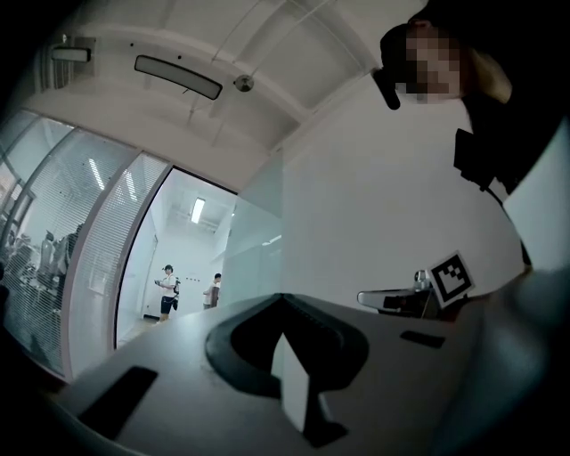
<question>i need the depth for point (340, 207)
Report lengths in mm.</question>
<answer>792 millimeters</answer>
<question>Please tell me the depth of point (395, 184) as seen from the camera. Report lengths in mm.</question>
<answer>552 millimeters</answer>
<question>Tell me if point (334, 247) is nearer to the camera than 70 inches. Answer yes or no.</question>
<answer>yes</answer>
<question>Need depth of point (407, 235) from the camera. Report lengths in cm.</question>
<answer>46.0 centimeters</answer>
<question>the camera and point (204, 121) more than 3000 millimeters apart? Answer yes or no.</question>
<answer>no</answer>
